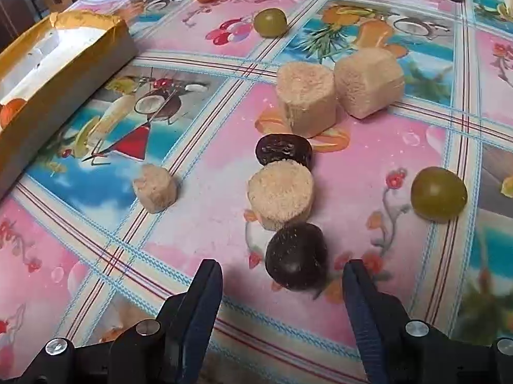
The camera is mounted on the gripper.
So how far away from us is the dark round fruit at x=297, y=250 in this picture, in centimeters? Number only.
11.5

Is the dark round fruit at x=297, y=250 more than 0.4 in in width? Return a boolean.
True

